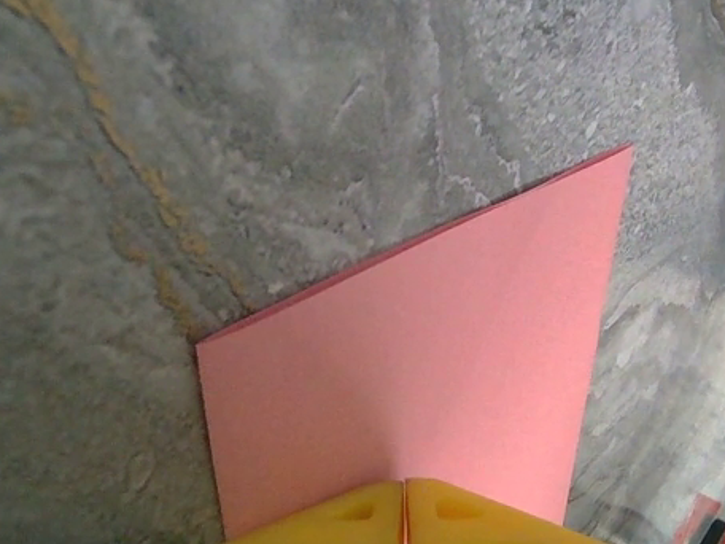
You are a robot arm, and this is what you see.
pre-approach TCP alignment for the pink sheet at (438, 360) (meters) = right 0.006, then up 0.020
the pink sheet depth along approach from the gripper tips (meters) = 0.010
